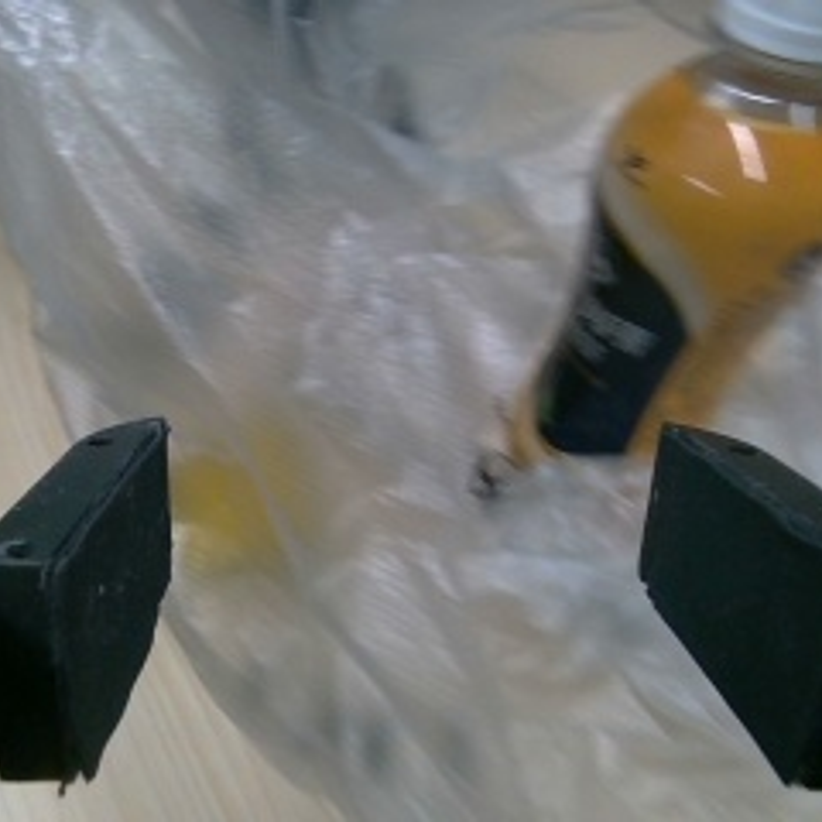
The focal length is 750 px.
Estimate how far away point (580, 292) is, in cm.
20.5
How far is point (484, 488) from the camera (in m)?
0.242
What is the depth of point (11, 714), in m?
0.068
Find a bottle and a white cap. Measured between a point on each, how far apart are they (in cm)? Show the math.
Bottle: at (738, 166), depth: about 15.4 cm
White cap: at (816, 39), depth: about 14.0 cm
Gap in the image plane: about 2.1 cm
Depth gap = 15.4 - 14.0 = 1.4 cm
Distance = sqrt(gap in the image plane^2 + depth gap^2) = sqrt(2.1^2 + 1.4^2) = 2.5 cm
